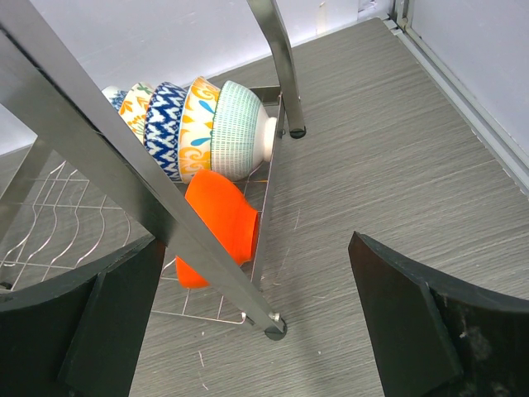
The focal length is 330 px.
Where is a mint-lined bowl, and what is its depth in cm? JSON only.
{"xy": [240, 128], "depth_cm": 31.8}
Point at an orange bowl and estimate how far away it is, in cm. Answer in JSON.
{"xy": [216, 222], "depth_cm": 26.4}
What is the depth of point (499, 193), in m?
0.343
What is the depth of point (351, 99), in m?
0.458
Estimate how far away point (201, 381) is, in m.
0.323
